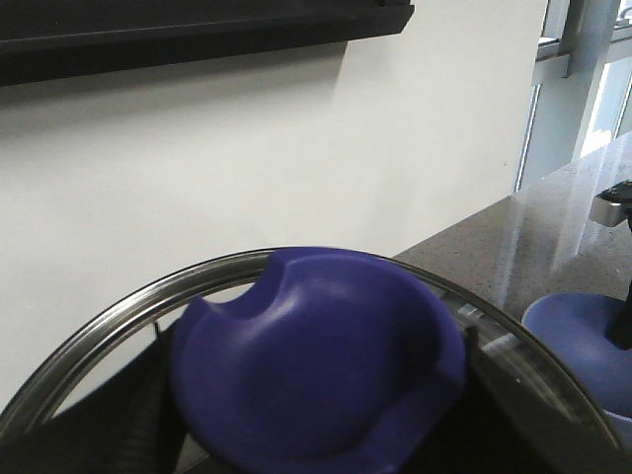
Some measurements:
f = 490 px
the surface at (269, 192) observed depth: 47.5 cm
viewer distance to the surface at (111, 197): 37.1 cm
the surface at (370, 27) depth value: 39.8 cm
